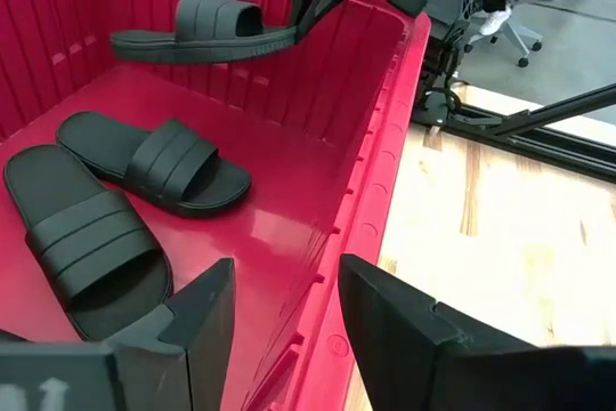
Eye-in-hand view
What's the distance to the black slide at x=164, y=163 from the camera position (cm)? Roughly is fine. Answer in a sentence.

The z-distance from the camera to the black slide at x=164, y=163 is 40 centimetres.

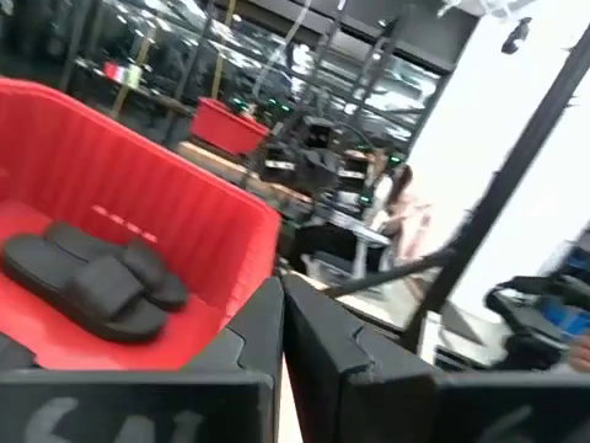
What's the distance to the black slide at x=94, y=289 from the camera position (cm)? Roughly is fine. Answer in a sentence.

The z-distance from the camera to the black slide at x=94, y=289 is 50 centimetres.

